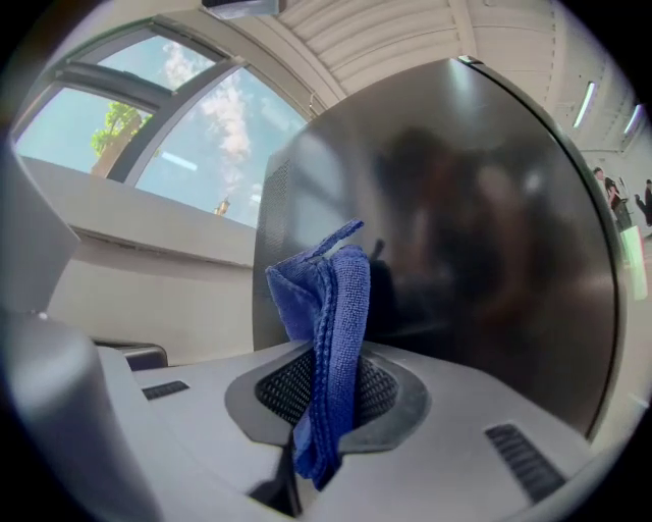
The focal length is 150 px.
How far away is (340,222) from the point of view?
0.128 meters

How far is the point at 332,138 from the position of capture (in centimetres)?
15.6

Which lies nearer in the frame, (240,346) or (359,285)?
(359,285)

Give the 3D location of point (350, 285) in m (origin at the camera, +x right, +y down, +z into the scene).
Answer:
(0.011, 0.012, 0.077)

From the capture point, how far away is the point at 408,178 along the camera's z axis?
99 mm

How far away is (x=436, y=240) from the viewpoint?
0.084 meters

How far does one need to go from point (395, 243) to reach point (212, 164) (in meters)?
1.006

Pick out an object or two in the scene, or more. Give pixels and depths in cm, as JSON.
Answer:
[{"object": "cloth", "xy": [328, 307], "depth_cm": 8.1}]

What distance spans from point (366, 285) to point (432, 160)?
105mm

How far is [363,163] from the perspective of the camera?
4.90 inches

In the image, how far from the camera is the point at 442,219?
83 mm

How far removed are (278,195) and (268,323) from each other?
0.546ft

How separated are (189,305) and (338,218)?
309mm

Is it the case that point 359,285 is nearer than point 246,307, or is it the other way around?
point 359,285

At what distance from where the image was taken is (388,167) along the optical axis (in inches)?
4.30

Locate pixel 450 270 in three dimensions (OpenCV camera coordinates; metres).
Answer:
(0.071, 0.005, 0.077)

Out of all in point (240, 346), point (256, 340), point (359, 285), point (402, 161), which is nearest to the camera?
point (359, 285)

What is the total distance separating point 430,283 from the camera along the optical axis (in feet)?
0.273
